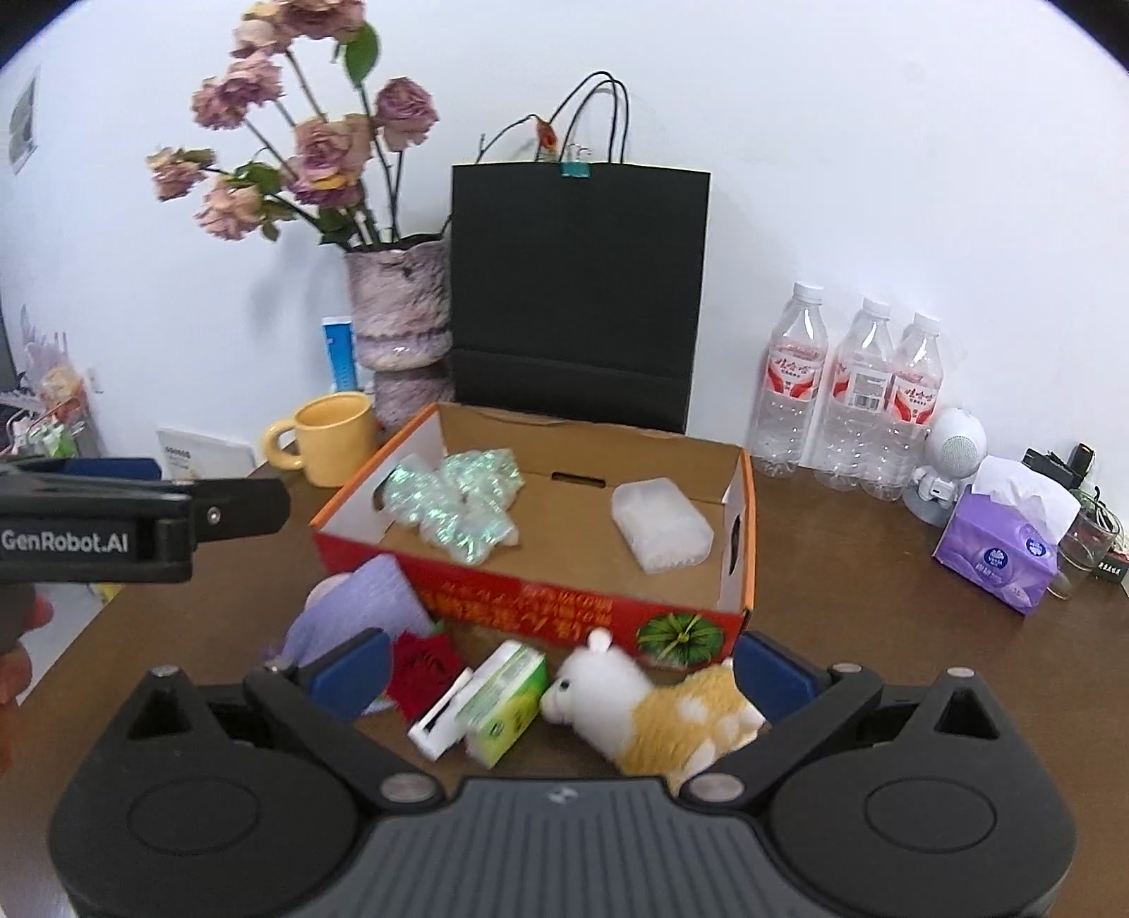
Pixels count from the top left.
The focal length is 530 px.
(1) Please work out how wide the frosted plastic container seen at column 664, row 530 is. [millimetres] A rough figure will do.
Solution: around 67 mm
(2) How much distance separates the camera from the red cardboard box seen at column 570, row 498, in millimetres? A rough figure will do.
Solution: around 535 mm
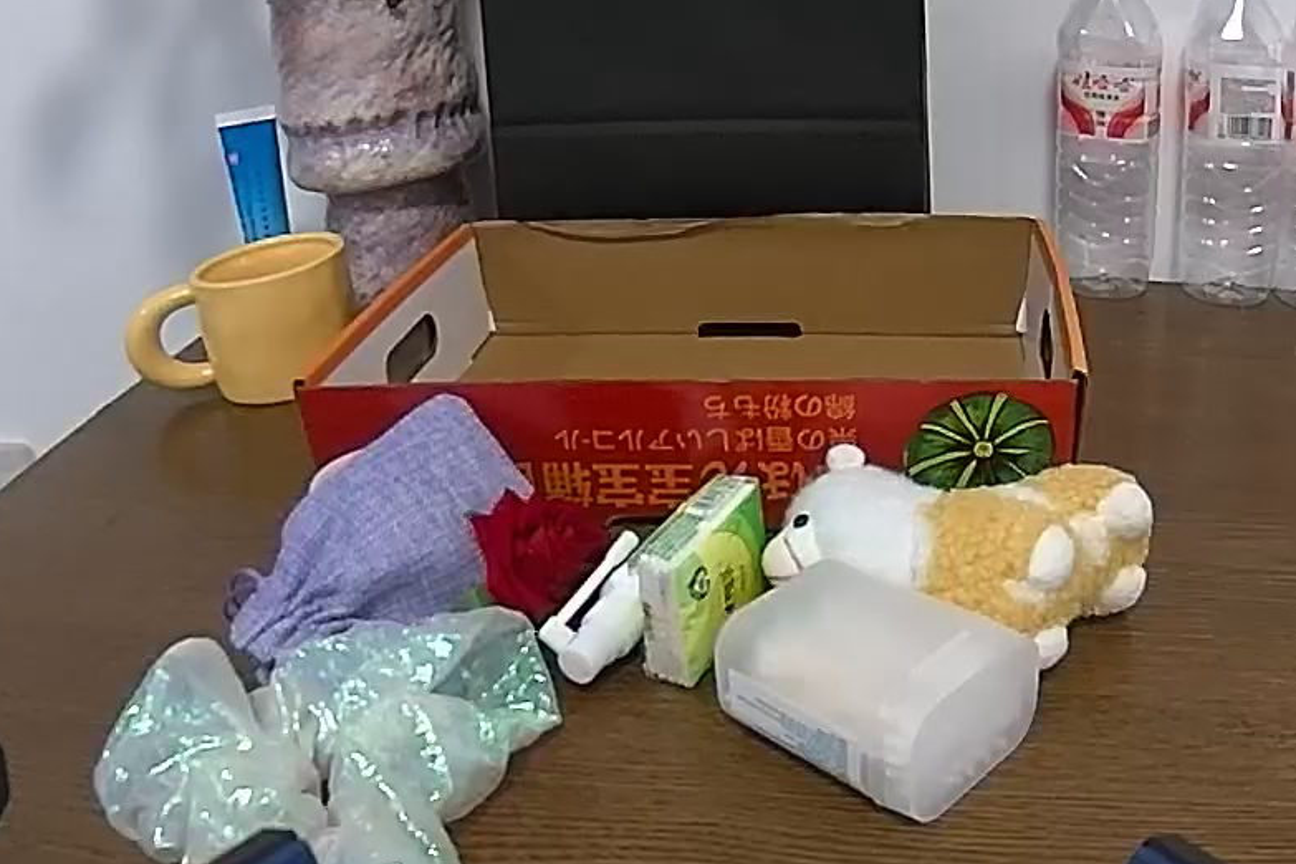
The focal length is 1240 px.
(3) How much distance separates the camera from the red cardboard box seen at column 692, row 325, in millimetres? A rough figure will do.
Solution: around 711 mm
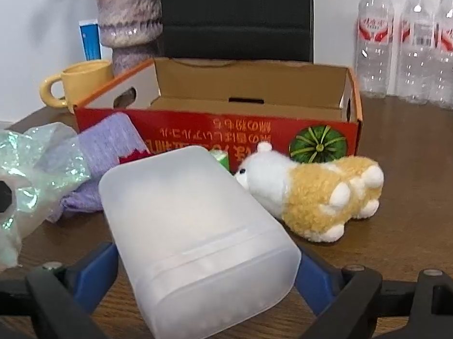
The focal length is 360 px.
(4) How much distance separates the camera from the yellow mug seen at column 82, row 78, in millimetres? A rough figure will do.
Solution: around 573 mm
